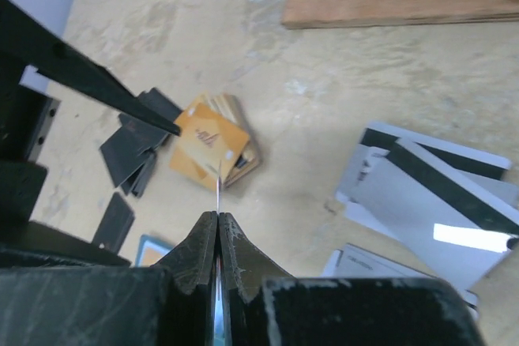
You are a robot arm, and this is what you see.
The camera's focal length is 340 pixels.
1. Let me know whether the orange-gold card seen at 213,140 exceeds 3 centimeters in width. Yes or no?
yes
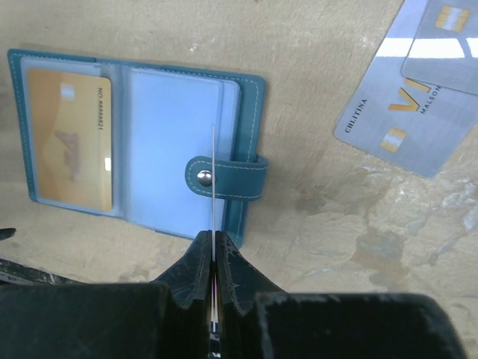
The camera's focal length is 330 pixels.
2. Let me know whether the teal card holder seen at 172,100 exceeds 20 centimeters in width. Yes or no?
no
